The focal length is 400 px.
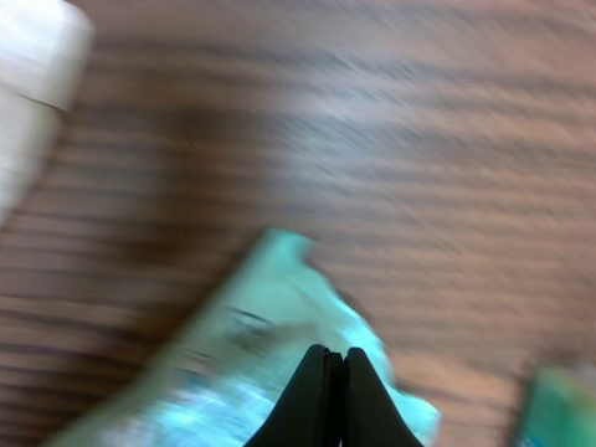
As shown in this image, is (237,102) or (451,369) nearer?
(237,102)

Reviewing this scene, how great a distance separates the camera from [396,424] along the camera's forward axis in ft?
0.193

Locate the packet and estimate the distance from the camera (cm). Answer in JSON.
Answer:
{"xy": [235, 348], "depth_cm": 12.1}

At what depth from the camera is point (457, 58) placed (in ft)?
0.391

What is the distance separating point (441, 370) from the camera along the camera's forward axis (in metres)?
0.138

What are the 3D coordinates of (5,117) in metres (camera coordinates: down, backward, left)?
(-0.026, -0.107, 0.072)

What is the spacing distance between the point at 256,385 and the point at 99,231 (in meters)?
0.063

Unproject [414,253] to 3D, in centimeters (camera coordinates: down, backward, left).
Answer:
(1.0, -12.9, -3.8)

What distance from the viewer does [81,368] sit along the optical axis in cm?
12.3

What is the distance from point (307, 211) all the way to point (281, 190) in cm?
1.0

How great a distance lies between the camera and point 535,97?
0.124 meters

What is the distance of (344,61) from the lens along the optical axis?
0.116 metres

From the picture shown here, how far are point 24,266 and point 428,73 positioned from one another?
127 mm

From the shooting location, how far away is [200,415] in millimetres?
121

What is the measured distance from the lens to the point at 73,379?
12.3 cm

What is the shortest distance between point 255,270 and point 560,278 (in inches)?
4.32

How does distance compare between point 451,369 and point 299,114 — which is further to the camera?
point 451,369
